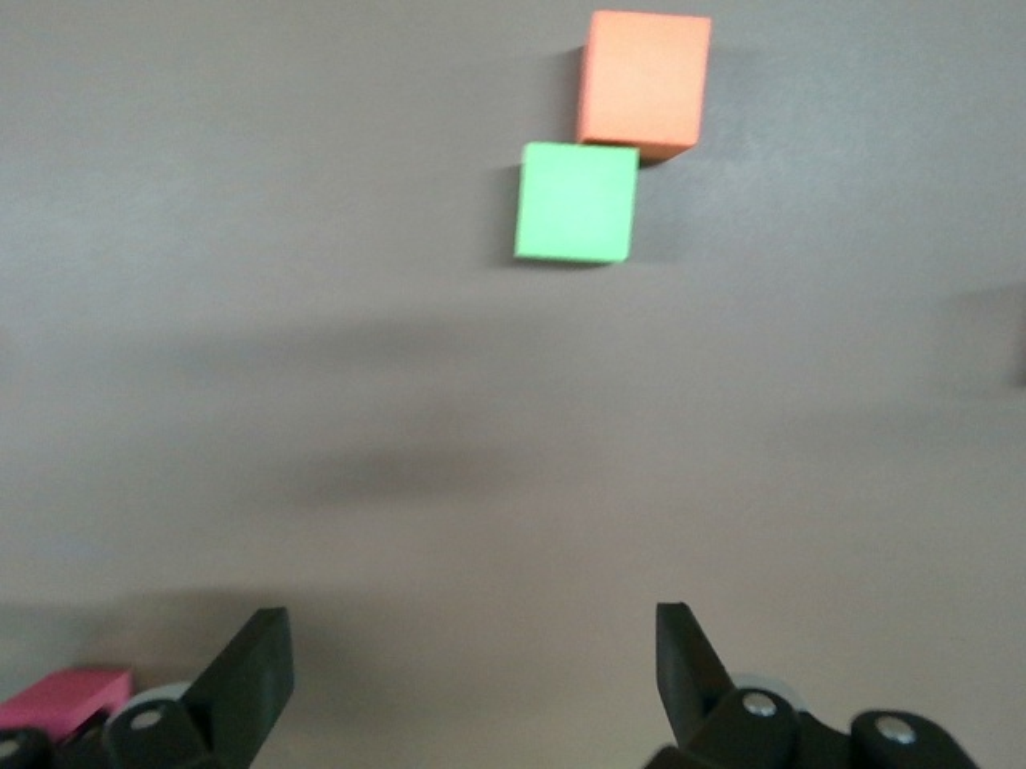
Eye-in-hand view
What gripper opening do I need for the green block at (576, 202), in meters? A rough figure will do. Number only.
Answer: 0.06
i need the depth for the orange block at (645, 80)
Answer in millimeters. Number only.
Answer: 327
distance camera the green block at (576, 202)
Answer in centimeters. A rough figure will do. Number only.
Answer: 34
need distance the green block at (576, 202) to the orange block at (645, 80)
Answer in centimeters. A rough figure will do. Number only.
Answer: 7
